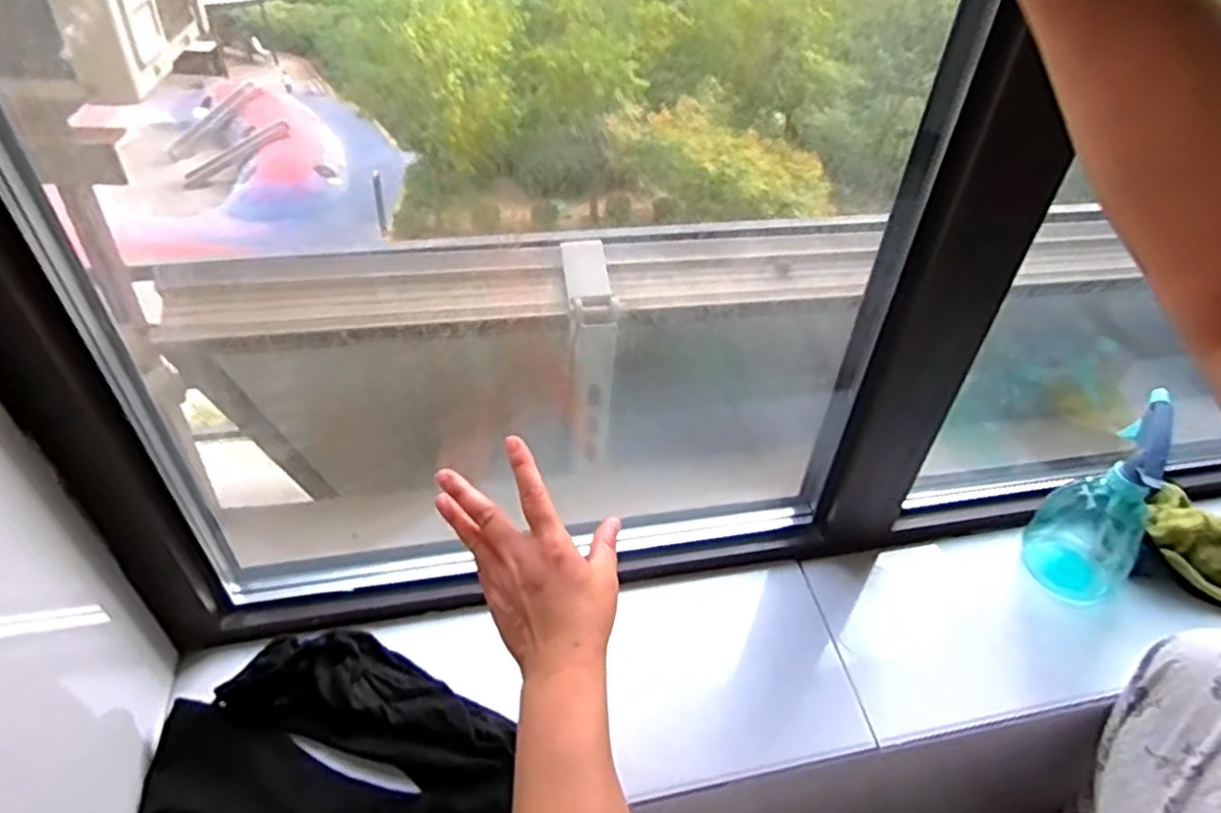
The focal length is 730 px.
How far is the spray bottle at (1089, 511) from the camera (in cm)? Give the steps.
Edge pixels: (1174, 412), (1024, 565)
Physical span: about 18.6 cm
Span in the image = sqrt((1174 - 1024)^2 + (565 - 412)^2) = 214 px
Distance from the camera = focal length * physical span / span in the image = 730 * 18.6 / 214 = 63.4 cm
